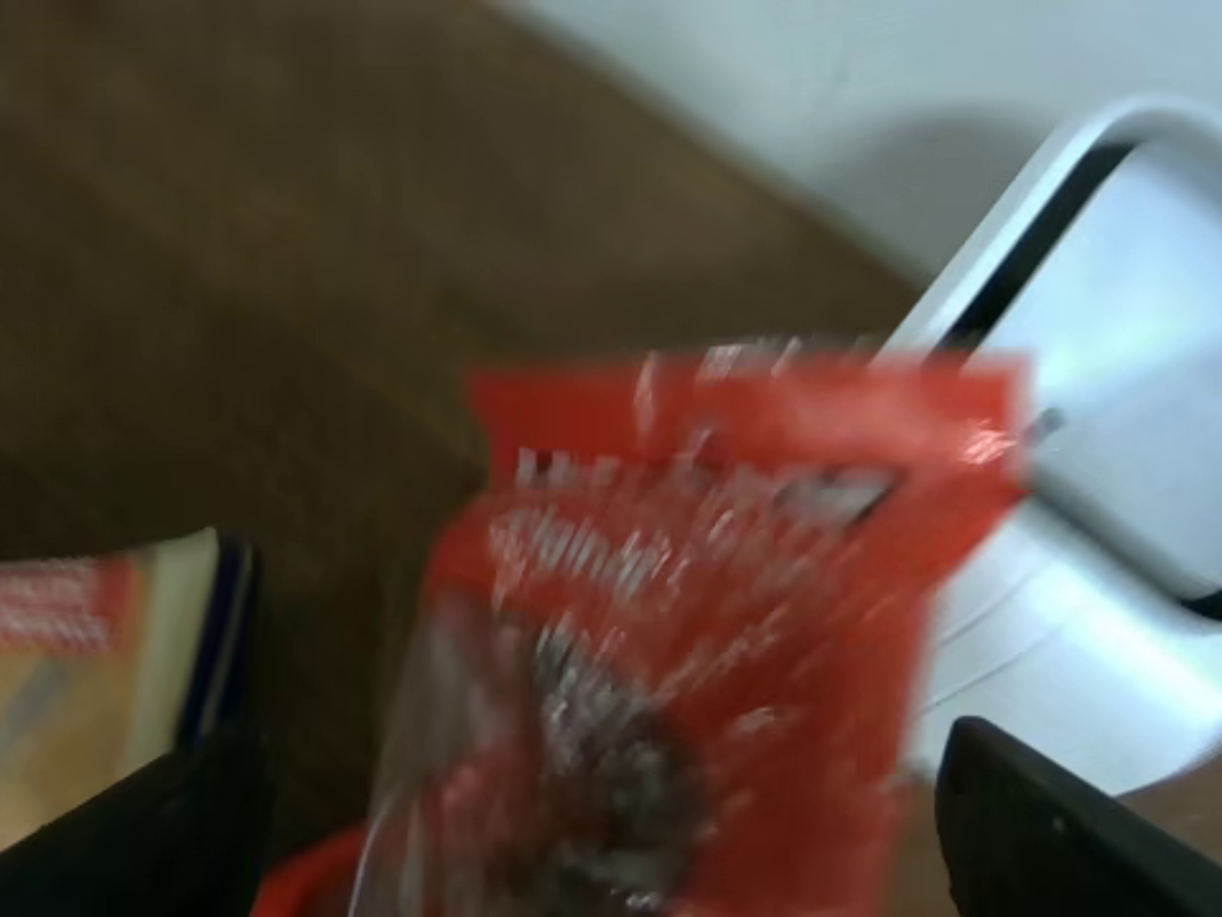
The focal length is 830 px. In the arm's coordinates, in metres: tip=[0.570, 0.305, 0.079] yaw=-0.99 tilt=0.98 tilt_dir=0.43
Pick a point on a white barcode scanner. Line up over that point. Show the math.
White barcode scanner: pixel (1172, 434)
Where the gripper would land: (509, 834)
Offset right in the image ≈ 0.112 m
Offset up in the image ≈ 0.064 m
Image right, in the arm's axes = (cos(yaw), sin(yaw)) = (cos(-0.99), sin(-0.99)) = (0.549, -0.836)
Image up, in the arm's axes = (-sin(yaw), cos(yaw)) = (0.836, 0.549)
Move = offset right * image right + offset up * image up = 0.112 * (0.549, -0.836) + 0.064 * (0.836, 0.549) = (0.115, -0.058) m
Target = tip + move = (0.570, 0.305) + (0.115, -0.058) = (0.685, 0.247) m
Distance to move = sqrt(0.115^2 + (-0.058)^2) = 0.129 m
Lined up already (within 0.02 m)? 0.129 >= 0.02, so no
